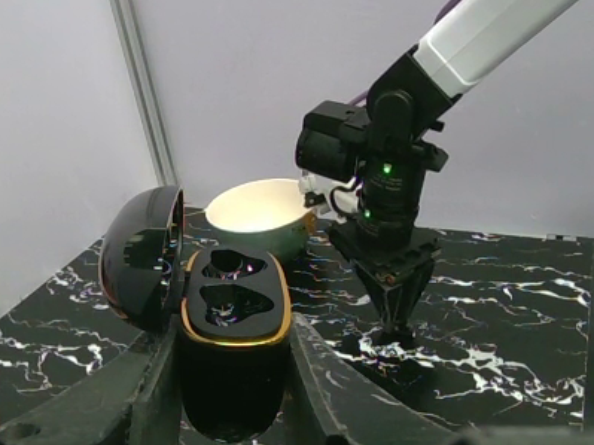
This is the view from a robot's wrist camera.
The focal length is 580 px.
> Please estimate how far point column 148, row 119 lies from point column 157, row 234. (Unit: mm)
about 938 mm
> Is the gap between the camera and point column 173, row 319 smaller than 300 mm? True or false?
true
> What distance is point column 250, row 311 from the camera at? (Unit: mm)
about 123 mm
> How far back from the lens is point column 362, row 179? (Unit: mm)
about 557 mm
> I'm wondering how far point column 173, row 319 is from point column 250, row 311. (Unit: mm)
about 17 mm
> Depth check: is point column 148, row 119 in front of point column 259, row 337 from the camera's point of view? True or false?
false
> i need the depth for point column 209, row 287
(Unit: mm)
about 126 mm
